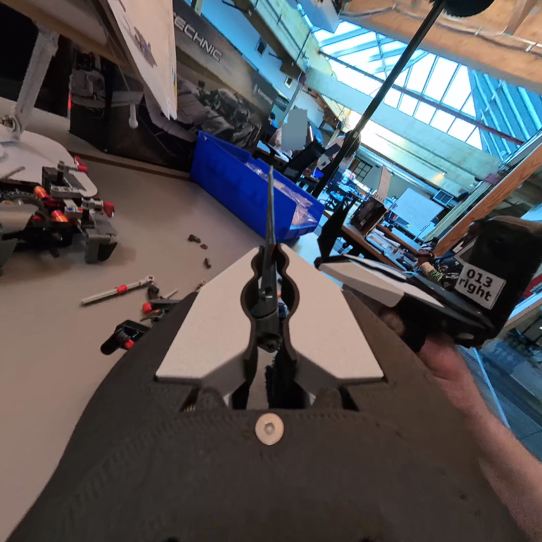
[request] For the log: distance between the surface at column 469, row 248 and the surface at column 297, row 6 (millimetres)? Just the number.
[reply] 5505
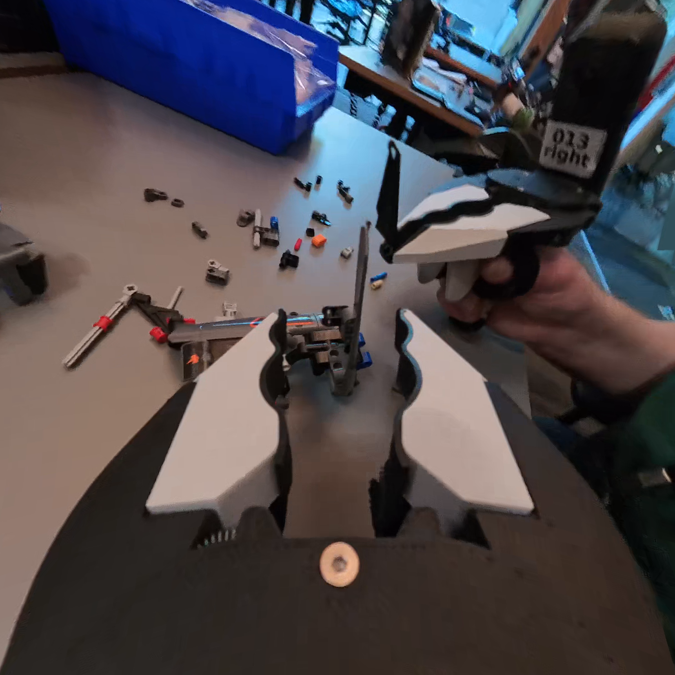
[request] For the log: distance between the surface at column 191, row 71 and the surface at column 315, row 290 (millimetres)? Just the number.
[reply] 301
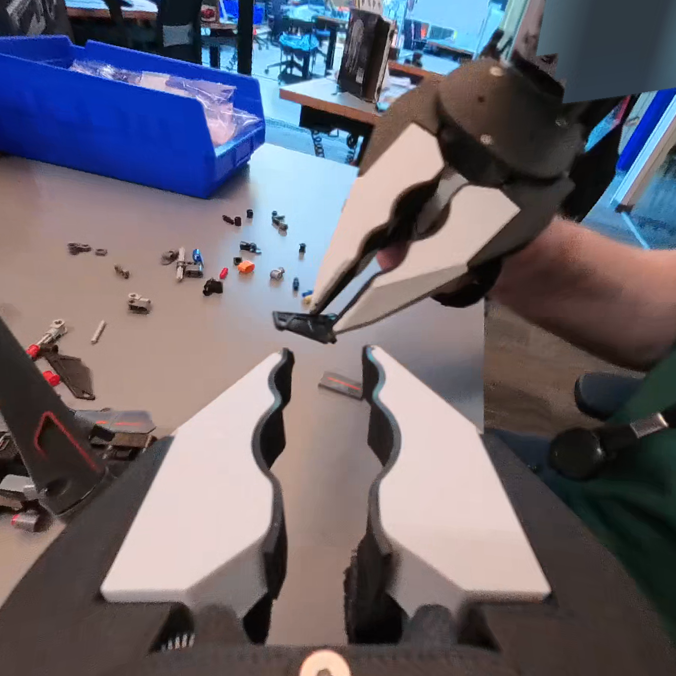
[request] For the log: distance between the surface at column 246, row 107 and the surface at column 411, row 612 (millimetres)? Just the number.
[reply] 701
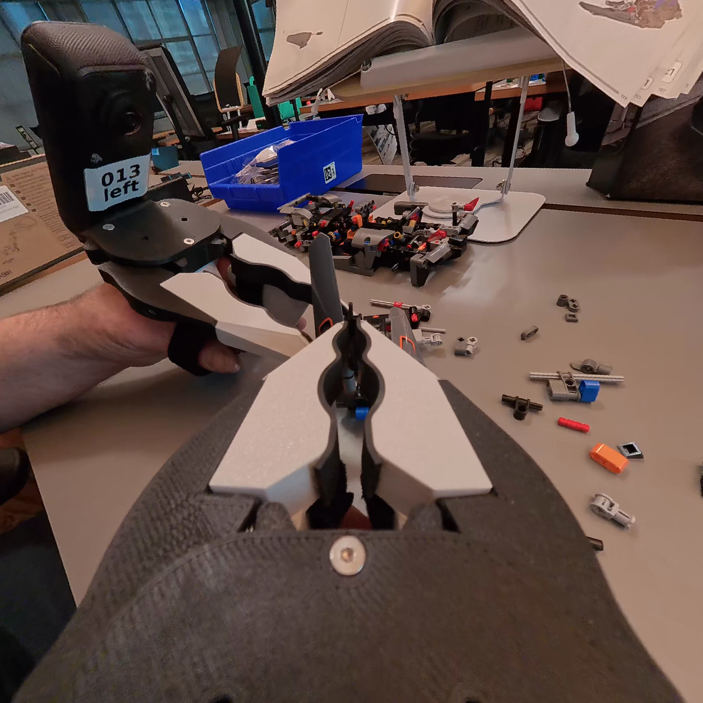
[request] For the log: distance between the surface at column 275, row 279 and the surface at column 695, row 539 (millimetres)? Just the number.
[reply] 258
